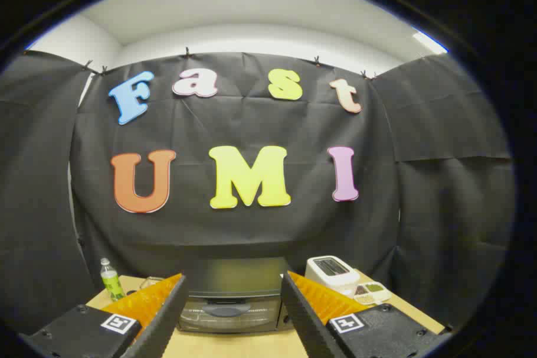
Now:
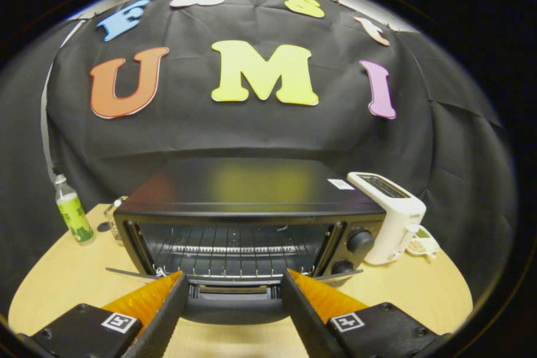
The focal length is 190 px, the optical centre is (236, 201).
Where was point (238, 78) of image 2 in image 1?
[229, 186]
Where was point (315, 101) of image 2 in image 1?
[288, 201]
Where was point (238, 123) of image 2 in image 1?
[229, 225]
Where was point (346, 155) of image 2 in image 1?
[314, 239]
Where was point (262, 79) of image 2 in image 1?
[247, 187]
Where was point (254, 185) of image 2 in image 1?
[237, 282]
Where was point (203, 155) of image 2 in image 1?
[205, 248]
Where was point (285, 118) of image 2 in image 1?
[265, 218]
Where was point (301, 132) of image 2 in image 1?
[277, 228]
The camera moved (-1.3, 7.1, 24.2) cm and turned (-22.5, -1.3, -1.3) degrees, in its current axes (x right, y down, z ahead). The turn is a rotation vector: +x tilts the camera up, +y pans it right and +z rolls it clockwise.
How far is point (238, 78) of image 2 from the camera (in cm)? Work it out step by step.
Same point in image 1: (229, 186)
Lens distortion: too large to triangulate
Estimated depth ≈ 46.5 cm
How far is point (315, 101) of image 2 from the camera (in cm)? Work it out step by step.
Same point in image 1: (288, 201)
Lens distortion: too large to triangulate
Estimated depth ≈ 49.4 cm
